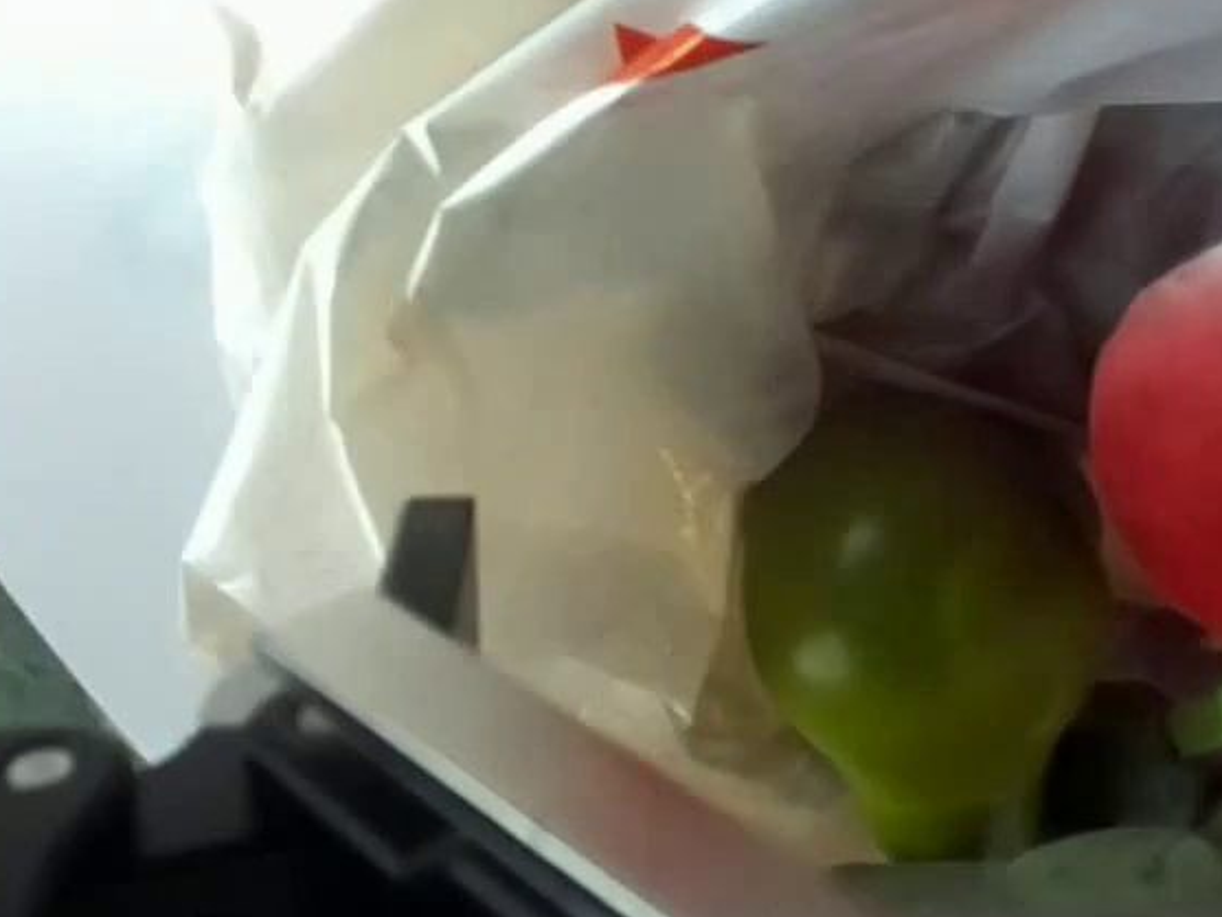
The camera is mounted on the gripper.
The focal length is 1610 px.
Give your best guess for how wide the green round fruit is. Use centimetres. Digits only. 6.2
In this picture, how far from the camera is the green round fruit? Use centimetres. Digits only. 27.5
